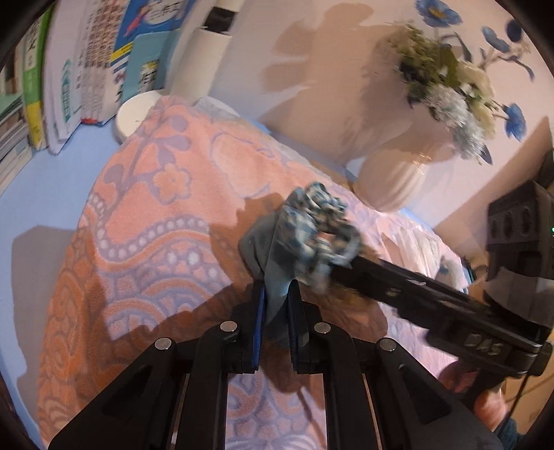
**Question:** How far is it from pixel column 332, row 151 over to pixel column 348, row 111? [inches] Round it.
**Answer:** 3 in

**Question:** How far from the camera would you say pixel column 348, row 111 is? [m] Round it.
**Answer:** 0.27 m

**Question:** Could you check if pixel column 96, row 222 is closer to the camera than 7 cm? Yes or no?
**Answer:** No

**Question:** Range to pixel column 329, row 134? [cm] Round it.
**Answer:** 31 cm

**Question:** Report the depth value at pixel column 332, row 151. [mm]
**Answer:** 332 mm

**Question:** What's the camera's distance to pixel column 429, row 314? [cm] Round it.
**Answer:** 6 cm

